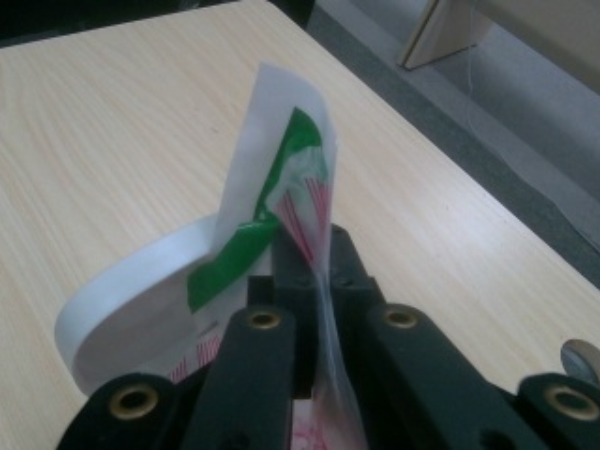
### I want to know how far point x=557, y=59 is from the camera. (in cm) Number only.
128.9

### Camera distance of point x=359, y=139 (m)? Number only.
0.425

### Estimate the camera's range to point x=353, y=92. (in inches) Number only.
18.3

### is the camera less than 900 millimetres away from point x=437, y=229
Yes.

